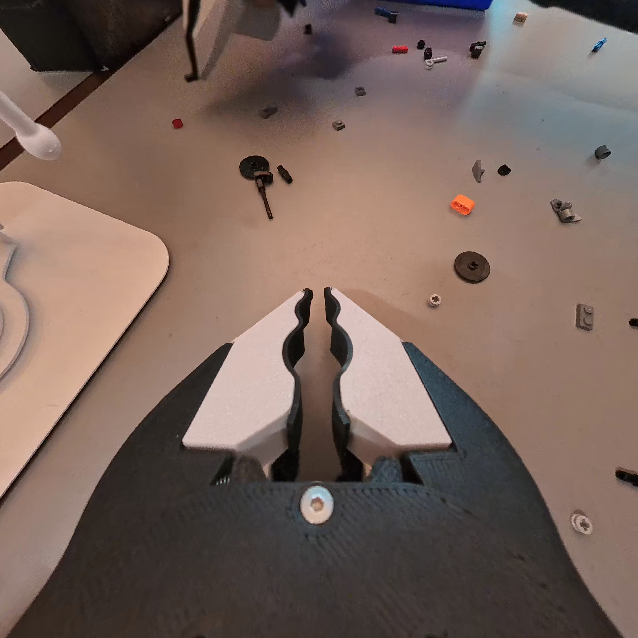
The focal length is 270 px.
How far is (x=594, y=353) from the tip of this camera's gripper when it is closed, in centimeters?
17.4

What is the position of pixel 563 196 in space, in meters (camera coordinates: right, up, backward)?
(0.191, 0.096, -0.209)

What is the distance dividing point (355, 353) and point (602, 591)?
169 mm

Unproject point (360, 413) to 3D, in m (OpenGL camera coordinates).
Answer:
(0.011, -0.025, -0.070)

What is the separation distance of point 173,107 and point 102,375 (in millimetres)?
241

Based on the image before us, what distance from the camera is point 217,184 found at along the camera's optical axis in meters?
0.21

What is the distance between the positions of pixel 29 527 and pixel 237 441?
0.518 ft

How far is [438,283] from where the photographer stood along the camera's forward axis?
182 millimetres

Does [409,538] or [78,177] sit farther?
[78,177]

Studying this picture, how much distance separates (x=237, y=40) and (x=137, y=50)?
104 millimetres

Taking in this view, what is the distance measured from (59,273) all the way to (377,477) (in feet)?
0.76

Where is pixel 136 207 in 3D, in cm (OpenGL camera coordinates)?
(-13.8, 8.4, -20.2)

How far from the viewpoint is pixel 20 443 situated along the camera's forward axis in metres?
0.14

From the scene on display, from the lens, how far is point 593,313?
0.17 meters

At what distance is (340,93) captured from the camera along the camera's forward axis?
0.25 metres

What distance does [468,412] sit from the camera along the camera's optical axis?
0.07m

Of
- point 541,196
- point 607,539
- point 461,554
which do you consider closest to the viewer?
point 461,554

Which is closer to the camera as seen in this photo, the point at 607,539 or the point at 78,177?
the point at 607,539

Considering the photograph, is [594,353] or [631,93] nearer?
[594,353]

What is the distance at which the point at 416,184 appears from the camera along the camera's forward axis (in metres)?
0.21

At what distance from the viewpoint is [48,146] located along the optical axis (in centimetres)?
9.0

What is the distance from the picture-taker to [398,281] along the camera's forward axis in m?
0.18

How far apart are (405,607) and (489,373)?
0.15 m

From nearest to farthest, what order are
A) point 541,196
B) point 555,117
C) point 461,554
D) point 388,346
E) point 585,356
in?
point 461,554
point 388,346
point 585,356
point 541,196
point 555,117

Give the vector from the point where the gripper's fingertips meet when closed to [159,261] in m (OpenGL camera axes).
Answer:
(-0.109, 0.024, -0.031)

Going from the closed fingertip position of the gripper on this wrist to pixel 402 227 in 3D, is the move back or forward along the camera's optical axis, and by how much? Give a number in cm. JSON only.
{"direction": "forward", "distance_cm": 4.7}

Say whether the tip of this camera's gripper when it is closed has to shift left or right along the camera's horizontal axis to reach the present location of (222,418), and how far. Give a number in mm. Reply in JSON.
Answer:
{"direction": "left", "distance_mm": 25}
